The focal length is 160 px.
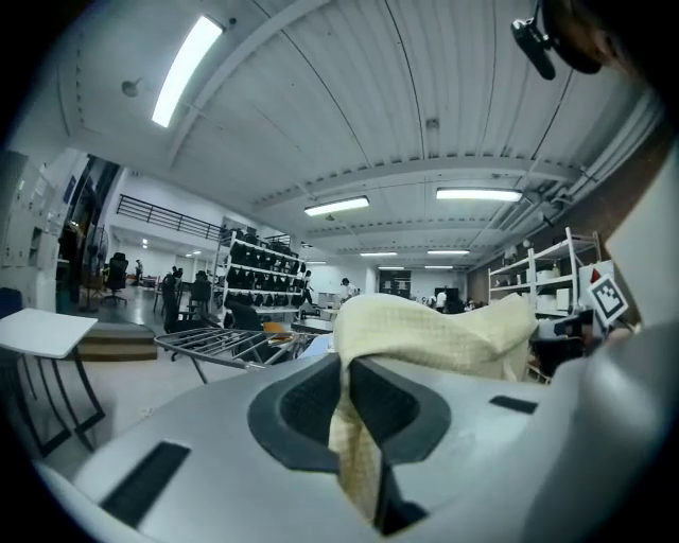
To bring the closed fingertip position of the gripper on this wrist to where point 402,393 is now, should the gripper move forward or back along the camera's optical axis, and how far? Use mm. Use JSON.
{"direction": "back", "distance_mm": 49}

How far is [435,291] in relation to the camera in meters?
5.380

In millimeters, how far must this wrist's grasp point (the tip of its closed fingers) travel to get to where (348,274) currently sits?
5390

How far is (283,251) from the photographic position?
361.6cm

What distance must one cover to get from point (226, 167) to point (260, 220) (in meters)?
1.566

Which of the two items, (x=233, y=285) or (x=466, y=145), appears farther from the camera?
(x=233, y=285)

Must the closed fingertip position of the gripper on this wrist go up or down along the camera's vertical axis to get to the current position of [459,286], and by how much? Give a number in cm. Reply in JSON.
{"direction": "down", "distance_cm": 44.9}

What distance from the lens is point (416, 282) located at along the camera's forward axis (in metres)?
5.641

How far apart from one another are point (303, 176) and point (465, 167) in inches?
91.12

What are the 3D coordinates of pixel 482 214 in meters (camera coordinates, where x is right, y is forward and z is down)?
(2.954, 2.619, -1.238)

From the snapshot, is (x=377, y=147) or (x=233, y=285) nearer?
(x=377, y=147)

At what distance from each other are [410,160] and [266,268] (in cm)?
313.8

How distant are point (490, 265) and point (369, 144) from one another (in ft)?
17.429

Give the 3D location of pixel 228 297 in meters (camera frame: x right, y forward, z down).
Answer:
(-1.909, 2.343, 0.410)

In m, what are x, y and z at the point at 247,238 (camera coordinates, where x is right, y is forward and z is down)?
(-1.810, 2.766, -0.675)

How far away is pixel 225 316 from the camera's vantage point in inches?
88.77

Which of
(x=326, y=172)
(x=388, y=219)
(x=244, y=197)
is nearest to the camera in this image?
(x=326, y=172)

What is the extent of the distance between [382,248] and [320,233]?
79.19 inches

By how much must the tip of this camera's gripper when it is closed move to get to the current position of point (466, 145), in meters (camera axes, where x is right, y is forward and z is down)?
(1.461, 1.185, -1.567)

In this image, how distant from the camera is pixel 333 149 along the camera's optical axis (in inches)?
68.59

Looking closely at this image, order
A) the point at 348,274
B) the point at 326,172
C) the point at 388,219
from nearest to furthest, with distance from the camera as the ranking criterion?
the point at 326,172, the point at 388,219, the point at 348,274

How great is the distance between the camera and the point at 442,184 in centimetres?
208.1

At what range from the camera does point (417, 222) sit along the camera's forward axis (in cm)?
351.5

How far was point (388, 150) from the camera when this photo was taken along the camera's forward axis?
65.45 inches

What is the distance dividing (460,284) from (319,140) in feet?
20.111

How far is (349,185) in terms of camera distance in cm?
221.0

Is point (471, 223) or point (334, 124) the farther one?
point (471, 223)
